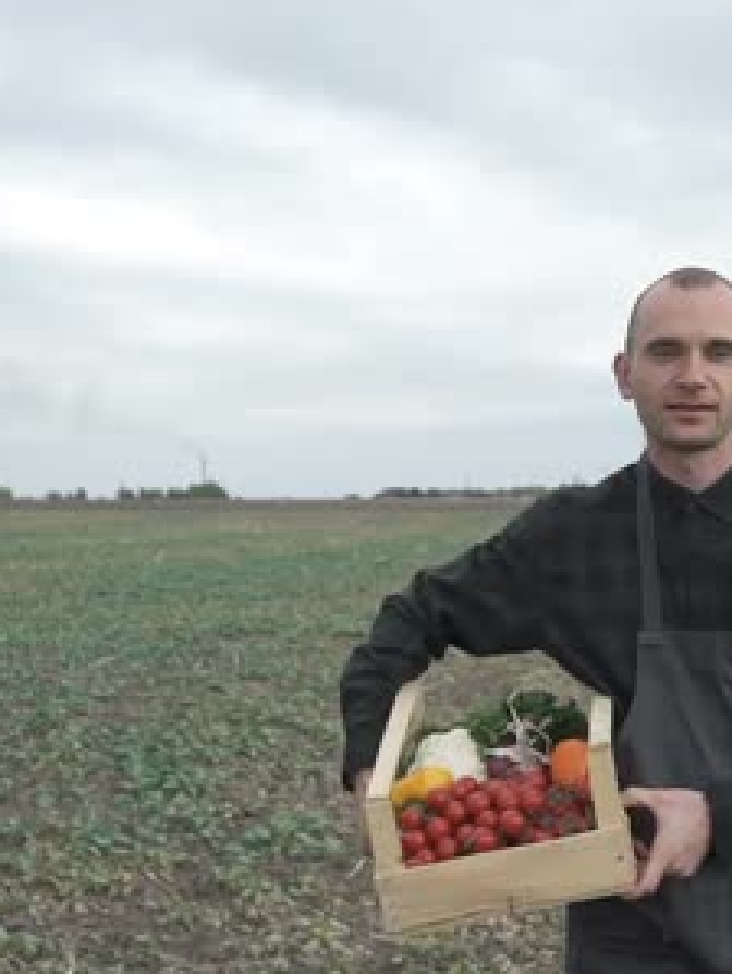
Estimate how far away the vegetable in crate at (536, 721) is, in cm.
328.1
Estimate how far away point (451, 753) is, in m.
3.074
